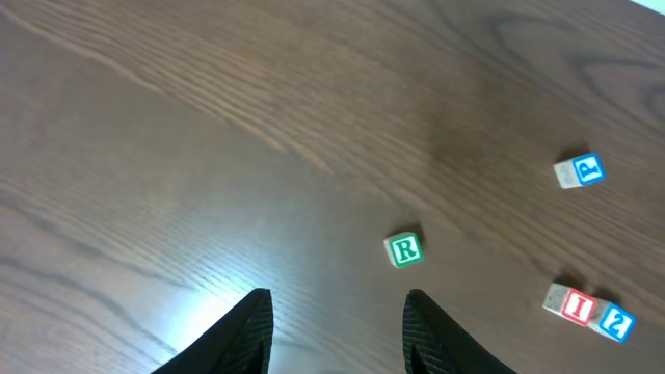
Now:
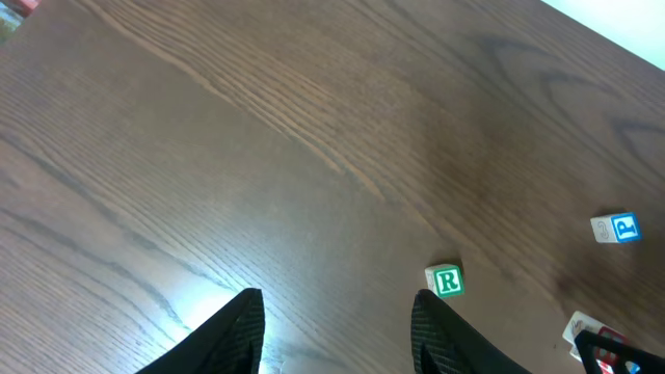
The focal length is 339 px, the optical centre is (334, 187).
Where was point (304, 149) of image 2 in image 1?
[243, 130]
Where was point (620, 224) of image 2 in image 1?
[583, 166]
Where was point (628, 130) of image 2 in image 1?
[585, 65]
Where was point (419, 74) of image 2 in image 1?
[356, 34]
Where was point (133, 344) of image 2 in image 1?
[91, 356]
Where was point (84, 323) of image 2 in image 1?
[37, 342]
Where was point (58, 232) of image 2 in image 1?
out of view
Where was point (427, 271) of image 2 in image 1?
[385, 242]
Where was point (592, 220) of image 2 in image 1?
[556, 166]
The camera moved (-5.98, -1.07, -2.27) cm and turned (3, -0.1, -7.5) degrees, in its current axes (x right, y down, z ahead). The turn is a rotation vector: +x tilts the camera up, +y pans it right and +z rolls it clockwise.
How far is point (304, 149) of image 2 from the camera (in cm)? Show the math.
Match in image 1: (243, 130)
Lens distortion: small
Corrected for the turn = (243, 130) rotated by (-3, 0.1, 7.5) degrees = (251, 137)
Parallax in x = 251 - 304 = -53 px
Pixels from centre = 251 - 334 = -83 px
Depth = (focal length * move right - pixels from centre * move ahead) / parallax = (339 * (-5.98) - (-83) * (-2.27)) / (-53) = (-2027.22 - 188.41) / (-53) = -2215.63 / (-53) = 41.8 cm
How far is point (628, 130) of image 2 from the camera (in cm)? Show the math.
Match in image 1: (585, 65)
Lens distortion: small
Corrected for the turn = (585, 65) rotated by (-3, 0.1, 7.5) degrees = (595, 118)
Parallax in x = 595 - 628 = -33 px
Pixels from centre = 595 - 334 = 261 px
Depth = (focal length * move right - pixels from centre * move ahead) / parallax = (339 * (-5.98) - 261 * (-2.27)) / (-33) = (-2027.22 - (-592.47)) / (-33) = -1434.75 / (-33) = 43.5 cm
